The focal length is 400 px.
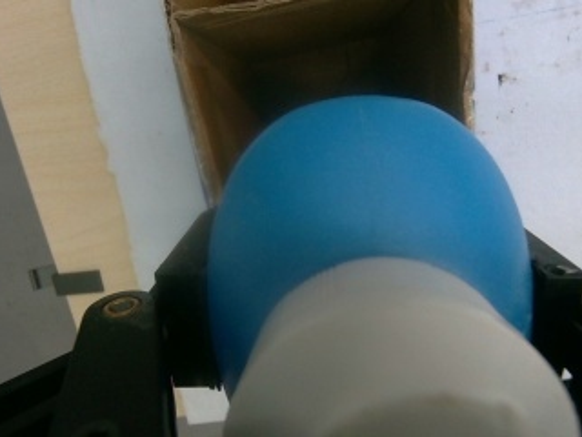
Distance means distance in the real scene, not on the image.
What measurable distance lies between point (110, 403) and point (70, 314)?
4.000 feet

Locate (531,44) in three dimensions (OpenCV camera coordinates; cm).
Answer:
(17.3, -12.5, 27.3)

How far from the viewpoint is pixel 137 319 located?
81 millimetres

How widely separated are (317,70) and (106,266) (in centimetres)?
24.9

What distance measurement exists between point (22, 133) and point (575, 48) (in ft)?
1.43

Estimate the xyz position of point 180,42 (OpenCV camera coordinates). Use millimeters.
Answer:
(-37, -59, 134)

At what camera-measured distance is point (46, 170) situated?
0.34 meters

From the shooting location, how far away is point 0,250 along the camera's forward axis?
1084 mm

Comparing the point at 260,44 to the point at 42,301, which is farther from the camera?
the point at 42,301

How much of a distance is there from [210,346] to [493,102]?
0.28 meters

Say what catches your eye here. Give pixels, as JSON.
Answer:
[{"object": "white cap", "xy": [399, 359]}]

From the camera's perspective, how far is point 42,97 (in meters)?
0.33

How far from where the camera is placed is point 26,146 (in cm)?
34.1

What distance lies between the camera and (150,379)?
0.07 m

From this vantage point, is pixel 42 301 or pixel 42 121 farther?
pixel 42 301

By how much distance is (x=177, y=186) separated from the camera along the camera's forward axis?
323 millimetres

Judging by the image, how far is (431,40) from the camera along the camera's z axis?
16.0 centimetres

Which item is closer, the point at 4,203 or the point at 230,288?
the point at 230,288
